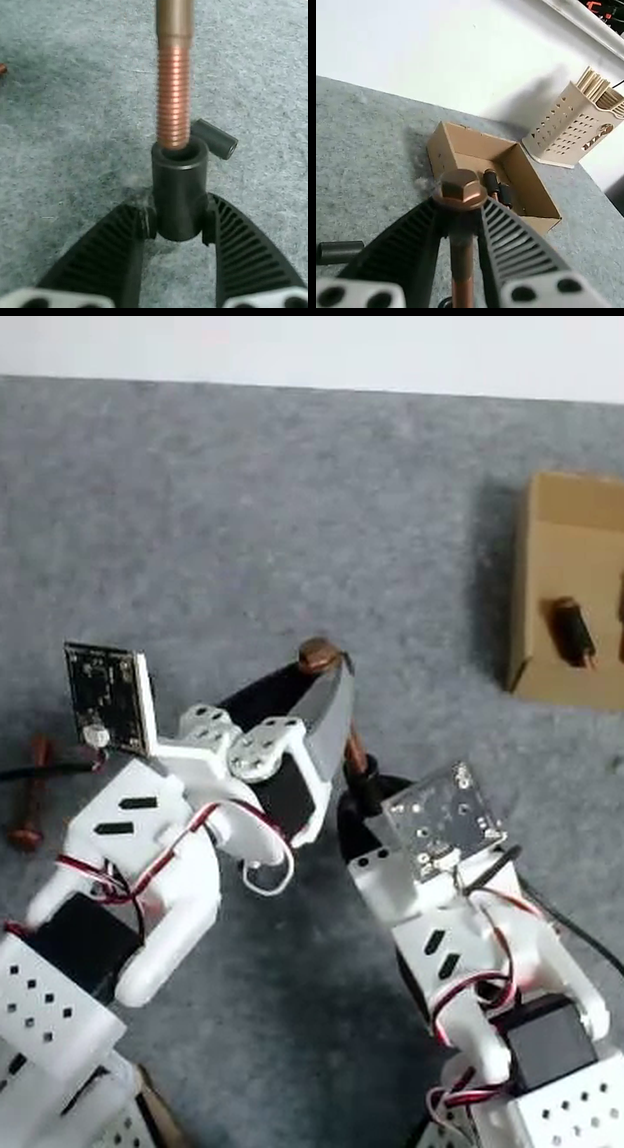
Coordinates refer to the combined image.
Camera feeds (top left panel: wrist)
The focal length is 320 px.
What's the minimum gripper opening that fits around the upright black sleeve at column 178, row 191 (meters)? roughly 0.018 m
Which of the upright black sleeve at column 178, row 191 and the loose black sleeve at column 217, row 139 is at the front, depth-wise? The upright black sleeve is nearer the lens.
